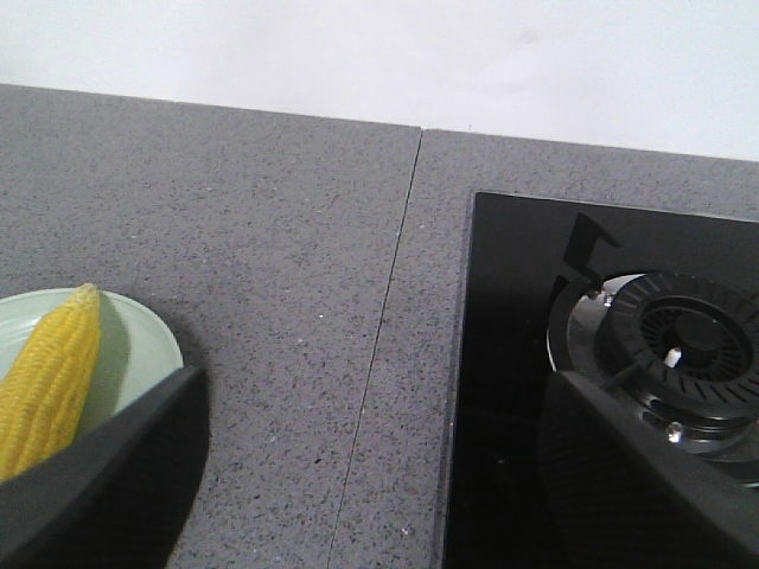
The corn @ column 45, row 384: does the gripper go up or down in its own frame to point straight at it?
down
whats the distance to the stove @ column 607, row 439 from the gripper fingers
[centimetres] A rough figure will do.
5
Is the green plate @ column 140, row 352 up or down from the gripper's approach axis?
down
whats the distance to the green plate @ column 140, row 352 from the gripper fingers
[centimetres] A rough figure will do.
32
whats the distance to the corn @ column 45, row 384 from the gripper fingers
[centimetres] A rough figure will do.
29
